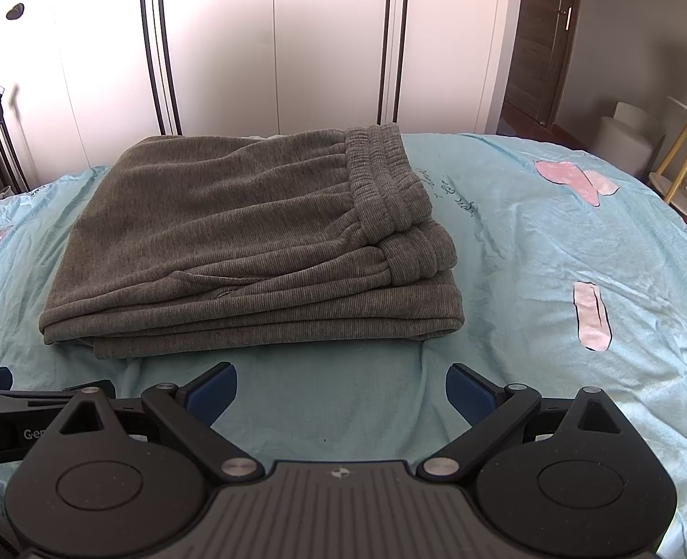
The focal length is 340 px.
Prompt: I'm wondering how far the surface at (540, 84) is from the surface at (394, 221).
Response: 2.984m

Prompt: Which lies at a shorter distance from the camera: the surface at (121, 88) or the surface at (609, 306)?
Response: the surface at (609, 306)

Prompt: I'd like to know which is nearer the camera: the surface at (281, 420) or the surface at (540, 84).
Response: the surface at (281, 420)

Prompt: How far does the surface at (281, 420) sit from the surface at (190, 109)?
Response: 1.241m

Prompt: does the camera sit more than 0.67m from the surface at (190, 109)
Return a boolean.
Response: true

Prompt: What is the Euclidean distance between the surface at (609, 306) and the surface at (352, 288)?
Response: 0.257m

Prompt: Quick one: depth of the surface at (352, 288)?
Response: 0.219m

